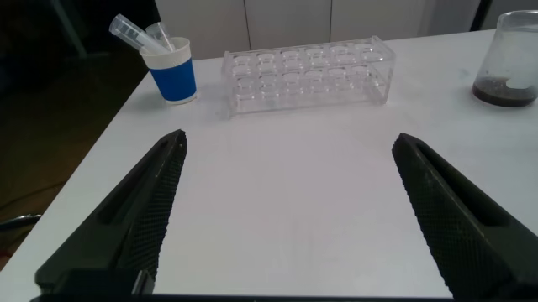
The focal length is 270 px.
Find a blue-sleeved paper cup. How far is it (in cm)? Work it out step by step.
Location: (169, 65)
Endpoints: (167, 53), (184, 103)
Size in the image = sqrt((184 - 167)^2 + (103 - 53)^2) = 53 px
Real size: about 8.5 cm
Depth = focal length * real size / size in the image = 270 * 8.5 / 53 = 43.3 cm
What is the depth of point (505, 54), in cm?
34.2
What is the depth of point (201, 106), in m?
0.454
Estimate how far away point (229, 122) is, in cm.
40.7
